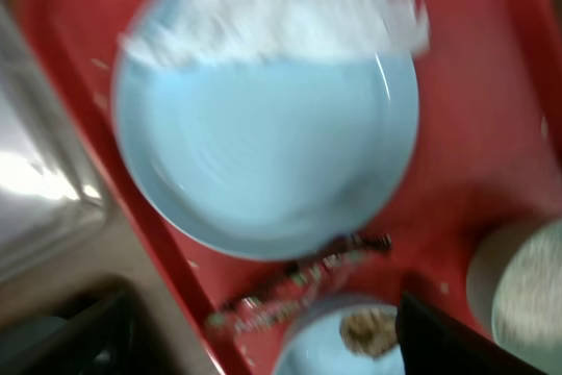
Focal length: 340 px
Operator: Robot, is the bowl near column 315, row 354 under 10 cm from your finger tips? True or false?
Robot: false
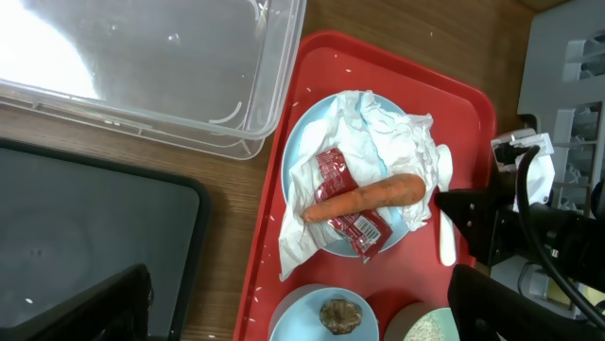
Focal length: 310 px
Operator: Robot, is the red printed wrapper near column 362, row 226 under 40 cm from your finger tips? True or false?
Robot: true
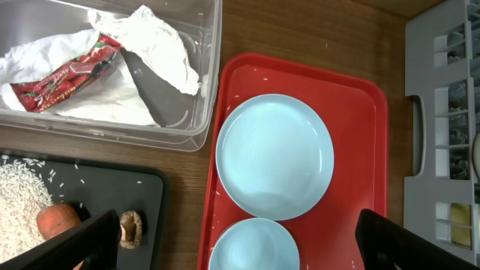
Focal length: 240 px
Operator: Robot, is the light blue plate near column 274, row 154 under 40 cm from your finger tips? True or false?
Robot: true
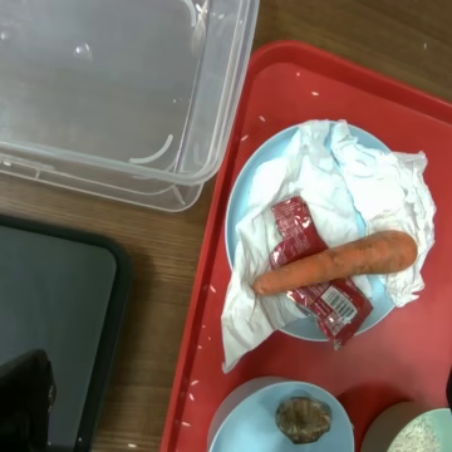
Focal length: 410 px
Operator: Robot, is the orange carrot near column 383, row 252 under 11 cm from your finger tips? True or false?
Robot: false
